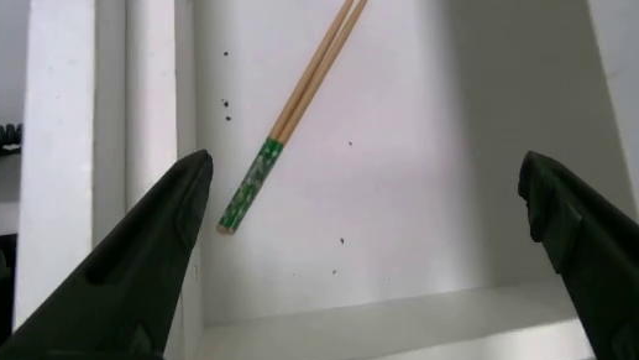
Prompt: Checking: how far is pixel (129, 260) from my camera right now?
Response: 0.083 metres.

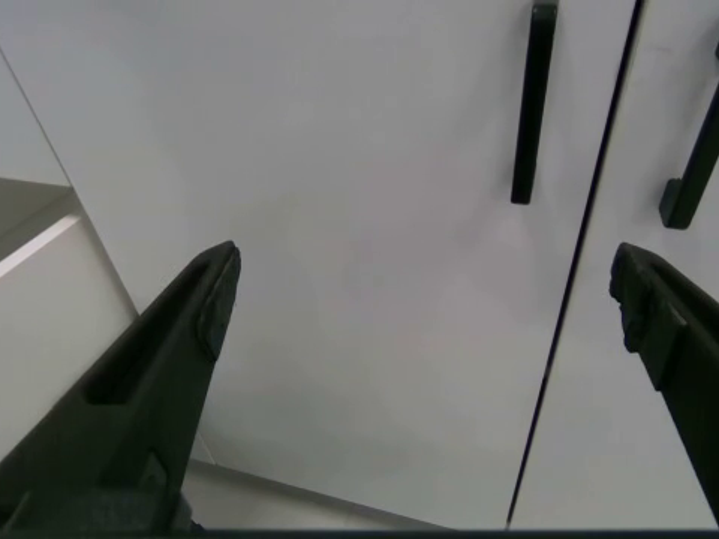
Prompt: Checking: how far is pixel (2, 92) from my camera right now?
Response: 0.373 metres.

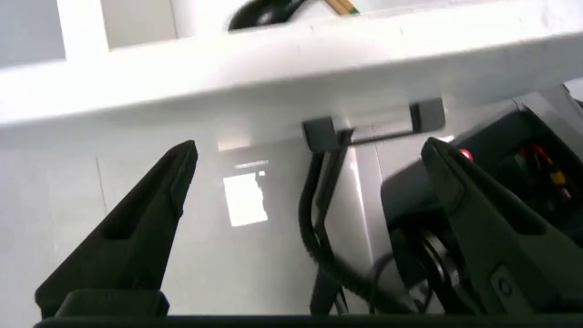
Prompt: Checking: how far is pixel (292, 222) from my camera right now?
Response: 0.641 metres.

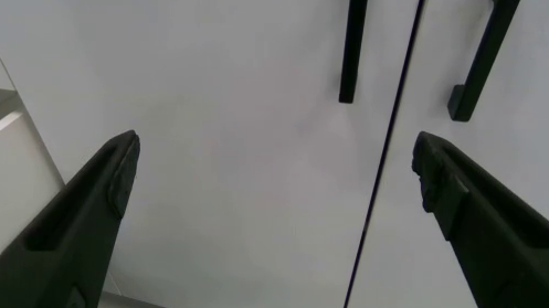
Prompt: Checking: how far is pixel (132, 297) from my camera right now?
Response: 0.648 metres.

